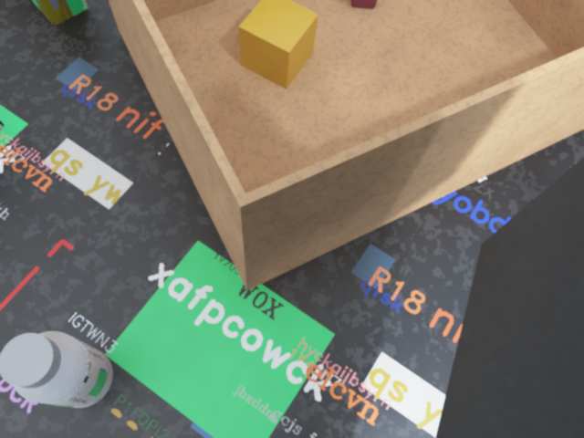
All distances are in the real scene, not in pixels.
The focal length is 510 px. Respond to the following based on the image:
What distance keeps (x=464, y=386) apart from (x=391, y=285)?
0.16 metres

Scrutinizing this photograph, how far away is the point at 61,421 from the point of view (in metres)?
0.38

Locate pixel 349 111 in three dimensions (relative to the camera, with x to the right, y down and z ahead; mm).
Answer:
(55, -103, 494)

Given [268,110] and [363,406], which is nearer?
[363,406]

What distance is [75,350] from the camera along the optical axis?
323mm

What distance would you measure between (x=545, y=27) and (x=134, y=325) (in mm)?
496

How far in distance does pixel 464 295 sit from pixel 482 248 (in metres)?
0.10

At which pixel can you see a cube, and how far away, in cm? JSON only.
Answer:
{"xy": [277, 40], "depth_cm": 45.6}

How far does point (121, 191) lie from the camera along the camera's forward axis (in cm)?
45.1

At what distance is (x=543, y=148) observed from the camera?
49.4 cm

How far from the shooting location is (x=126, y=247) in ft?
1.42

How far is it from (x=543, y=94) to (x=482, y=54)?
20.5 cm

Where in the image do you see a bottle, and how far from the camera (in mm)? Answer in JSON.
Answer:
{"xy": [56, 370], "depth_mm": 302}

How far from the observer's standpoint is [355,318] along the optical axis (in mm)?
420

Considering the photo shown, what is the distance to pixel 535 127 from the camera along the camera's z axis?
412 millimetres

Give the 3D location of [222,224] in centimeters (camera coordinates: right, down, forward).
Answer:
(-5.2, 0.4, 38.4)

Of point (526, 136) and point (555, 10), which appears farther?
point (555, 10)

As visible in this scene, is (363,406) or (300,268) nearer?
(363,406)

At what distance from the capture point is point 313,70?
510 mm
